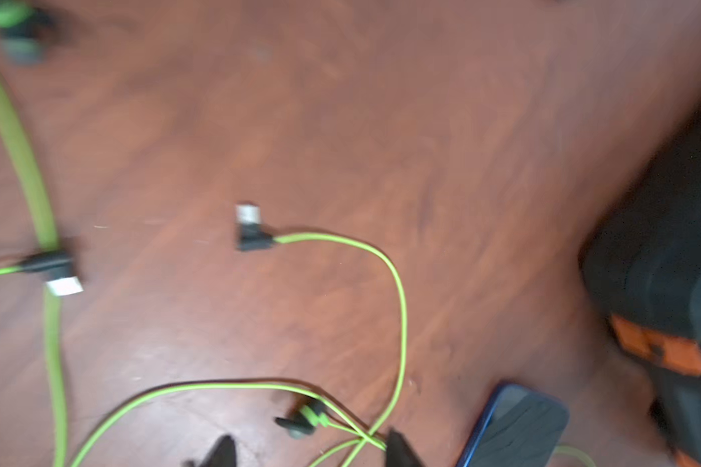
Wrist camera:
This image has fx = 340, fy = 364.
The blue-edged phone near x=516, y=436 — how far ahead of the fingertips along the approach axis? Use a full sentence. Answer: Looking down the gripper's axis, the fingertips are behind the blue-edged phone near x=516, y=436 by 0.119 m.
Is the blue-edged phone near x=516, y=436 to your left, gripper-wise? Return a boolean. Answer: false
